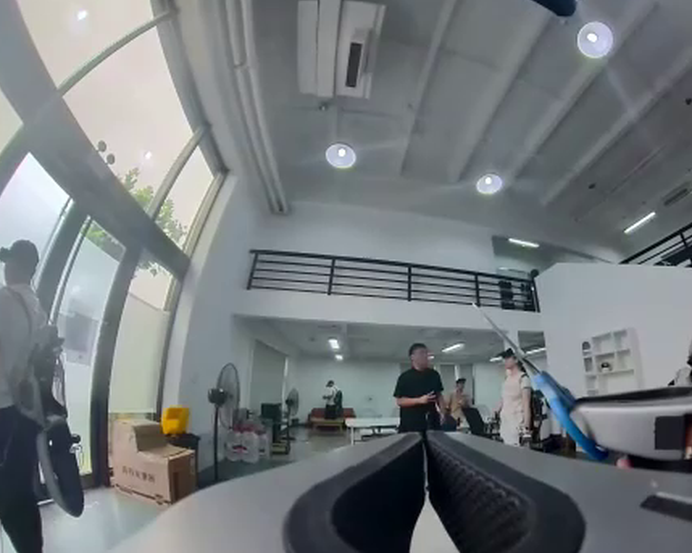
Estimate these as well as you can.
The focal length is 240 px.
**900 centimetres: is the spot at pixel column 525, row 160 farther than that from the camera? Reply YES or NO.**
NO.

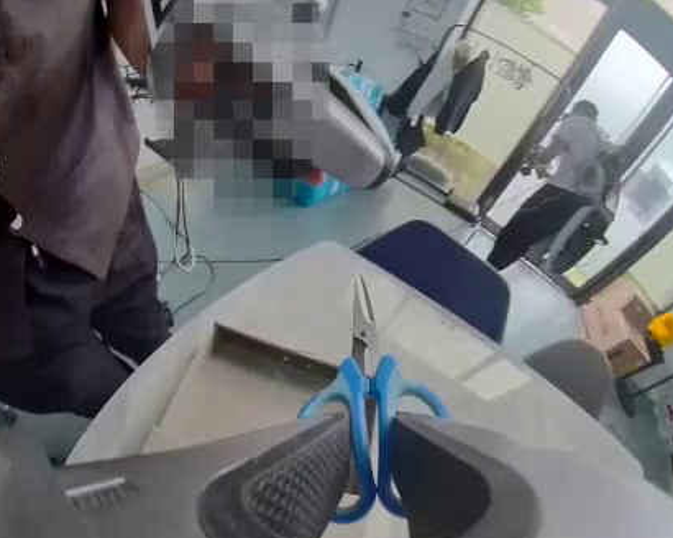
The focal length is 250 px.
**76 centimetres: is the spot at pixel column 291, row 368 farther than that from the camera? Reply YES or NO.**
NO.

